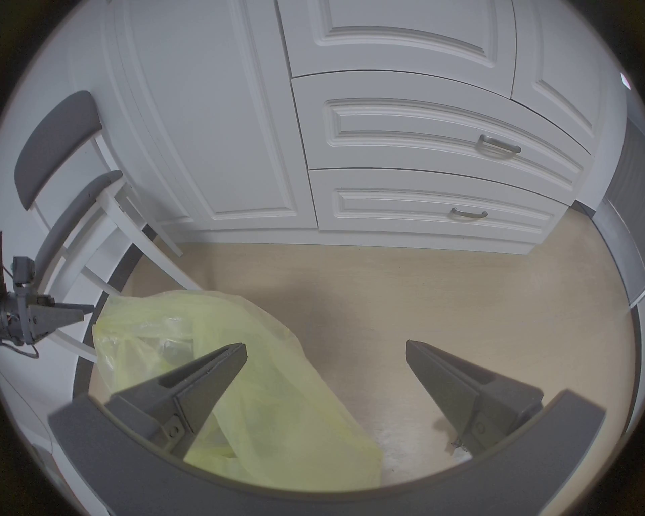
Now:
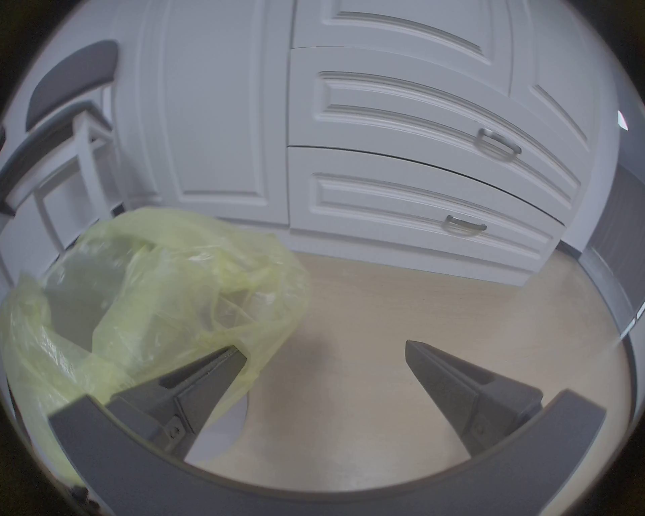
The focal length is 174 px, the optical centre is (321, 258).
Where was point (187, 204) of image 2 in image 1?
[222, 222]
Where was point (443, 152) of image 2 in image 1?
[447, 159]
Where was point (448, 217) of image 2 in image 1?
[453, 209]
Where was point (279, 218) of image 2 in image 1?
[309, 224]
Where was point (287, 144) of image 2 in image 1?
[307, 168]
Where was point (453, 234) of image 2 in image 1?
[459, 221]
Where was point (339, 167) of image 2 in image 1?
[356, 182]
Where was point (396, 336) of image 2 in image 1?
[413, 309]
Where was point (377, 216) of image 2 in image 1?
[391, 215]
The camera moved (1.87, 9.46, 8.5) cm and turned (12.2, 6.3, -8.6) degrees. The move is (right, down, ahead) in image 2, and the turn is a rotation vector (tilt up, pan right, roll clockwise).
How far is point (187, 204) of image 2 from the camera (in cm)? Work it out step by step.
Match in image 1: (222, 222)
Lens distortion: too large to triangulate
Depth by eye ≈ 41.6 cm
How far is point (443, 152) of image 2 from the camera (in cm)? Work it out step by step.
Match in image 1: (447, 159)
Lens distortion: too large to triangulate
Depth by eye ≈ 24.0 cm
